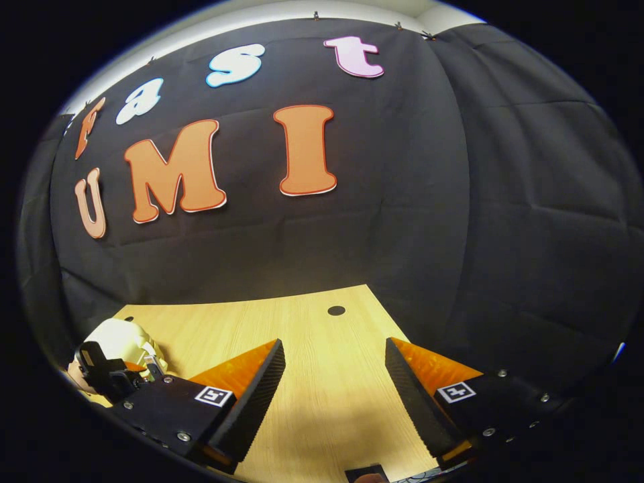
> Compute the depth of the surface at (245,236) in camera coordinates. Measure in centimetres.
64.4cm
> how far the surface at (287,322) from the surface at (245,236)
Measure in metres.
0.321m
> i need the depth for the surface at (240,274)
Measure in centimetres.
69.4cm
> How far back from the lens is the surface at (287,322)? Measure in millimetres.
595mm
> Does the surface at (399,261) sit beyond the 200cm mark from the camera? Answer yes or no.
No
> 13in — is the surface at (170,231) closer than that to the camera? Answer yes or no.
No
